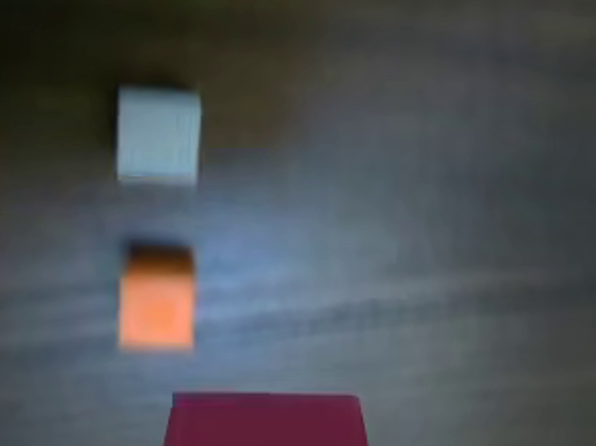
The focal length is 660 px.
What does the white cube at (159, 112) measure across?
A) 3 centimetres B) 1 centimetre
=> A)
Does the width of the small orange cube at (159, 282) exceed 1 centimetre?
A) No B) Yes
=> B)
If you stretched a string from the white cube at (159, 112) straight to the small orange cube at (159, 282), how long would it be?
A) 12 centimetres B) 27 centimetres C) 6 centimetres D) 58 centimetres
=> C)
